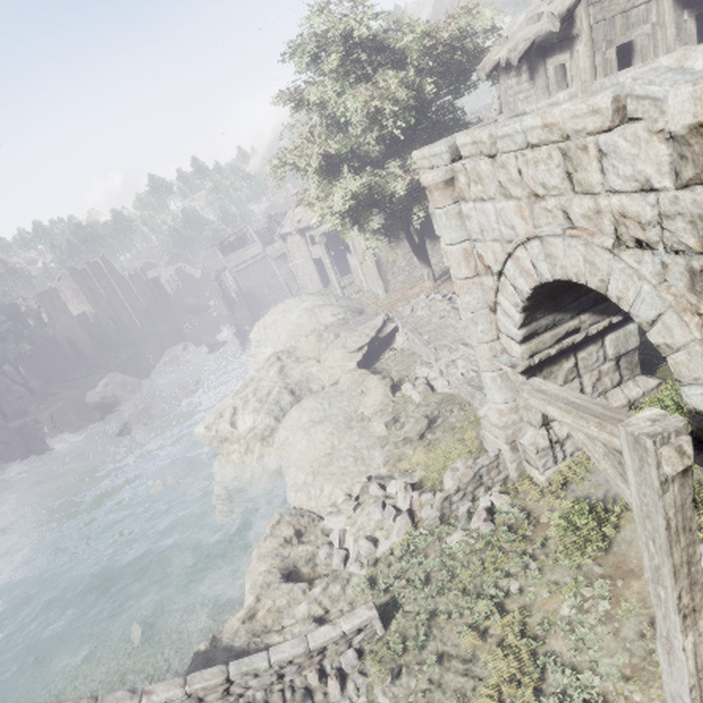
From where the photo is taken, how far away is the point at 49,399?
189ft

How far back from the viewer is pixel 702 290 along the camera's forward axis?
4756mm

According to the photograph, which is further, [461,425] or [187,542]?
[187,542]

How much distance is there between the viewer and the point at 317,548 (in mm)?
12476

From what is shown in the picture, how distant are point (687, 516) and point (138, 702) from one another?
9027 mm

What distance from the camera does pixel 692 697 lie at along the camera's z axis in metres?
3.80

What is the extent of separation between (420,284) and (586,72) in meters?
16.8

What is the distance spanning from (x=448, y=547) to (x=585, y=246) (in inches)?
249

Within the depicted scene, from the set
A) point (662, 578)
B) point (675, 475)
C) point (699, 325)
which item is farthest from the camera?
point (699, 325)

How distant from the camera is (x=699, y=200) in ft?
14.6

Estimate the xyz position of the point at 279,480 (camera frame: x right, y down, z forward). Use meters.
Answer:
(-2.81, 5.19, 19.89)

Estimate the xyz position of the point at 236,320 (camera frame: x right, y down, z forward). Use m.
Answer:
(-13.37, -3.30, 62.04)

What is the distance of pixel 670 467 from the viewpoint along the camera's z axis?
9.76 ft

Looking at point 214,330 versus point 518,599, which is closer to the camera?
point 518,599

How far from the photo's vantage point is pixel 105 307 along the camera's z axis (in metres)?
79.4

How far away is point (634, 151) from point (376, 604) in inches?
355

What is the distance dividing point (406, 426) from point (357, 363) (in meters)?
6.91

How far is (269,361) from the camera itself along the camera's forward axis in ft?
80.5

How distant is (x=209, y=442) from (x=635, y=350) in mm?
16571

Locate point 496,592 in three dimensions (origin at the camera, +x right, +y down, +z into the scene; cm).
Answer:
(251, 417, 815)

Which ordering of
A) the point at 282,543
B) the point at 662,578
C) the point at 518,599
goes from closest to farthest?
the point at 662,578 < the point at 518,599 < the point at 282,543

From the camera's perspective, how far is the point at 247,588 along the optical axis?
40.1 feet

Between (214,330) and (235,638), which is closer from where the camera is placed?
(235,638)
